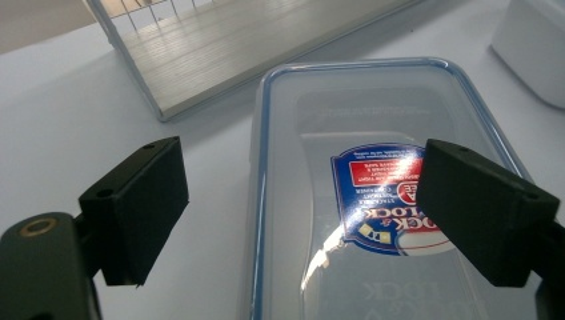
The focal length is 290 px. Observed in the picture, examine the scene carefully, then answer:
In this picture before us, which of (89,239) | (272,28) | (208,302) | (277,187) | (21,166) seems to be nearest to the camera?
(89,239)

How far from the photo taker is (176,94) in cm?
26.0

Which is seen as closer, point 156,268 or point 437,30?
point 156,268

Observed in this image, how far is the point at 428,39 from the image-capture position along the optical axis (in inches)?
12.10

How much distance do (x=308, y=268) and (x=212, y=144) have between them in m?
0.155

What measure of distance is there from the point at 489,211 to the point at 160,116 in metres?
0.244

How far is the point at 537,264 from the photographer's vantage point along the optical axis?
0.065 metres

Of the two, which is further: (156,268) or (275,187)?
(156,268)

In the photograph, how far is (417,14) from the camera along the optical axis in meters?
0.338

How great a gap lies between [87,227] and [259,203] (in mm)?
70

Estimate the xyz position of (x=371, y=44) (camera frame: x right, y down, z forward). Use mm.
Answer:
(97, -123, 308)

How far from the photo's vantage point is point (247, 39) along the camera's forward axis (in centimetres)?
30.6

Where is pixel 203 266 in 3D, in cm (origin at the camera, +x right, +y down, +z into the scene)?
(-4.8, 6.6, 17.8)

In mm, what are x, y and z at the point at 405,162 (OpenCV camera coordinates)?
(57, 1, 132)

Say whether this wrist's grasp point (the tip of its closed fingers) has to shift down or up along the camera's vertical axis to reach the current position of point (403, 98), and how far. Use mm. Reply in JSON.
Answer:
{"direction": "up", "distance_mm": 40}

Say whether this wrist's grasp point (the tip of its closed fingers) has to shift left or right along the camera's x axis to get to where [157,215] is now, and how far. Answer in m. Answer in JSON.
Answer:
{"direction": "left", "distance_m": 0.046}

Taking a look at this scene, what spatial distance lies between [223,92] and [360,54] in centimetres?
14.7

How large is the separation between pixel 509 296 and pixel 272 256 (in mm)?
77

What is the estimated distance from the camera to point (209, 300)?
6.54 inches

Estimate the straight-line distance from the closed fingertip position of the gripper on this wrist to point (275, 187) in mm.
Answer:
23

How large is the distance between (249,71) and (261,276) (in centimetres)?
21.2

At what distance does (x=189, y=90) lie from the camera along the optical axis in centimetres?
26.2

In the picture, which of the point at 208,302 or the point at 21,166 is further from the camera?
the point at 21,166

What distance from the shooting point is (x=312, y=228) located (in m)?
0.118

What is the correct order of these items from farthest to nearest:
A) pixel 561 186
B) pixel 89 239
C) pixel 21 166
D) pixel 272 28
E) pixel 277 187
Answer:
pixel 272 28
pixel 21 166
pixel 561 186
pixel 277 187
pixel 89 239

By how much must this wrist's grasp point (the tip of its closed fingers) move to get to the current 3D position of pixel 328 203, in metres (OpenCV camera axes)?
(0.010, 0.012, 0.011)

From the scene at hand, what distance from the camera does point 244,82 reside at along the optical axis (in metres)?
0.279
